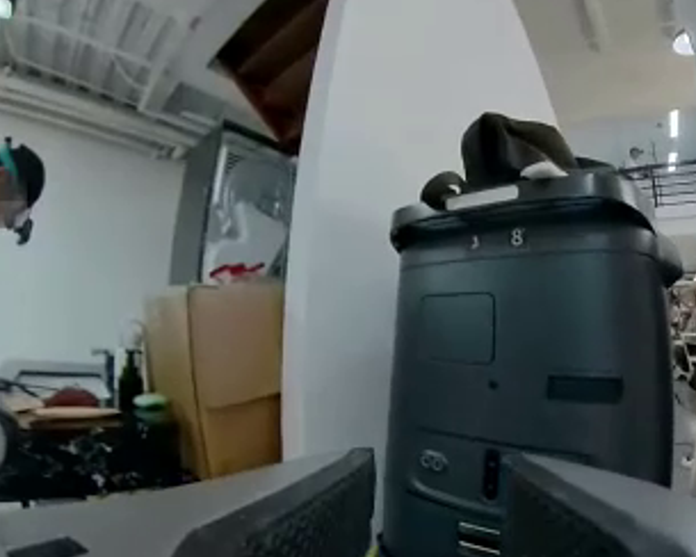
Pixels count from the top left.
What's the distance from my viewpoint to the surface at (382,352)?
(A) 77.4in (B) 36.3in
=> B
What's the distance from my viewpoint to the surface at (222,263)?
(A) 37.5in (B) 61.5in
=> B
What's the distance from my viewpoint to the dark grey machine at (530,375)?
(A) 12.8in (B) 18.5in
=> B
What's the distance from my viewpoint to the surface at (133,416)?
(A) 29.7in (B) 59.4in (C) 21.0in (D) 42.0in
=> A
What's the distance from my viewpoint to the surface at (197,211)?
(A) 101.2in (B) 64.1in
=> B
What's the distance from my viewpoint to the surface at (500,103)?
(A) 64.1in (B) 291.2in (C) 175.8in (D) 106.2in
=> A
